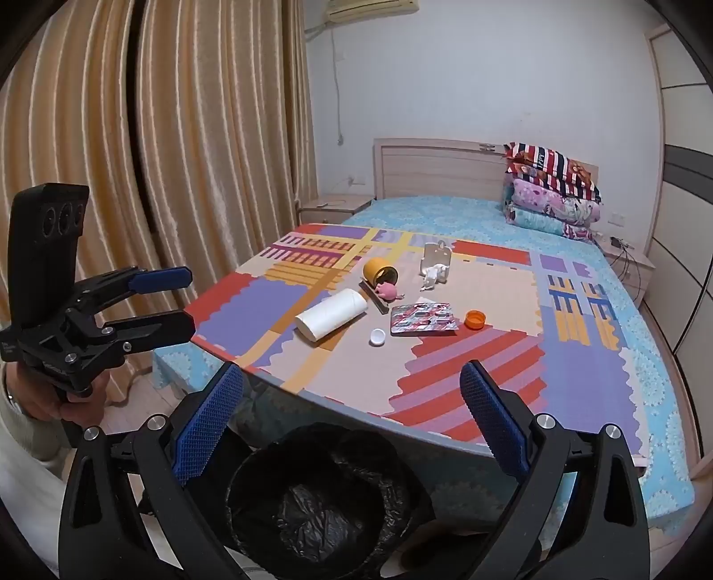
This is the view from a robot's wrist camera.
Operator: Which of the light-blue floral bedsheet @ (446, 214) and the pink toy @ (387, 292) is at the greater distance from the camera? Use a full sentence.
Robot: In terms of distance to the camera, between the light-blue floral bedsheet @ (446, 214) and the pink toy @ (387, 292) the larger belongs to the light-blue floral bedsheet.
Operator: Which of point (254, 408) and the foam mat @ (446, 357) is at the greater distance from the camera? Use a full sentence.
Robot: In terms of distance to the camera, between point (254, 408) and the foam mat @ (446, 357) the larger belongs to point (254, 408).
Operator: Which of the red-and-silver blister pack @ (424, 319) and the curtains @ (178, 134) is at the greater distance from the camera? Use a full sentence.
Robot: In terms of distance to the camera, between the red-and-silver blister pack @ (424, 319) and the curtains @ (178, 134) the larger belongs to the curtains.
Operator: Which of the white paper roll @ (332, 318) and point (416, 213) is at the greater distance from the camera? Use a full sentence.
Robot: In terms of distance to the camera, between the white paper roll @ (332, 318) and point (416, 213) the larger belongs to point (416, 213).
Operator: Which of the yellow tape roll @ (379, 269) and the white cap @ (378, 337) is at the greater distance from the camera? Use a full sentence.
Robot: In terms of distance to the camera, between the yellow tape roll @ (379, 269) and the white cap @ (378, 337) the larger belongs to the yellow tape roll.
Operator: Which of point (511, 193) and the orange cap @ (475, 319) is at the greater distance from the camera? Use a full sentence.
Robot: In terms of distance to the camera, between point (511, 193) and the orange cap @ (475, 319) the larger belongs to point (511, 193).
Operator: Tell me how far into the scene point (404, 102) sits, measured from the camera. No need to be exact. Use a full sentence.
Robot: The camera's distance to point (404, 102) comes out to 175 cm.
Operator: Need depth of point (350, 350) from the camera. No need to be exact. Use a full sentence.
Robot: Looking through the camera, point (350, 350) is about 36 cm away.
